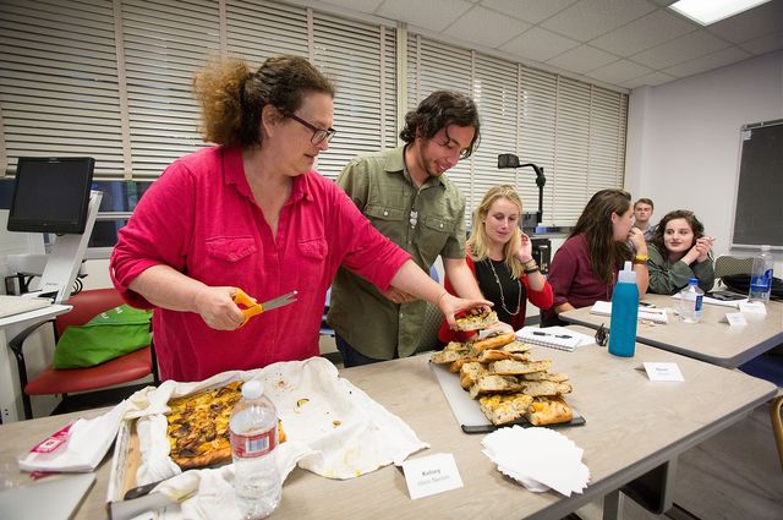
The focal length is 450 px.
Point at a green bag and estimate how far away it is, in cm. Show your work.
Pixel: (103, 338)
Opposite edges: (51, 362), (151, 318)
Apparent size = √((151 − 51)² + (362 − 318)²) = 109 px
Actual size ≈ 43.3 cm
Depth = focal length × actual size ÷ apparent size = 450 × 43.3 ÷ 109 = 178.8 cm
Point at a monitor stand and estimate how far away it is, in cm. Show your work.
Pixel: (67, 258)
Opposite edges: (47, 296), (100, 192)
Apparent size = √((100 − 47)² + (296 − 192)²) = 117 px
Actual size ≈ 44.2 cm
Depth = focal length × actual size ÷ apparent size = 450 × 44.2 ÷ 117 = 170.0 cm
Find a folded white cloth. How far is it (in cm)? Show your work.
Pixel: (305, 419)
Opposite edges: (138, 414), (427, 445)
Apparent size = √((427 − 138)² + (445 − 414)²) = 291 px
Actual size ≈ 51.3 cm
Depth = focal length × actual size ÷ apparent size = 450 × 51.3 ÷ 291 = 79.3 cm
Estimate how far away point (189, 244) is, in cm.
94.9
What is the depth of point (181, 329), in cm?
99.7
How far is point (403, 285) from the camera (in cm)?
115.2
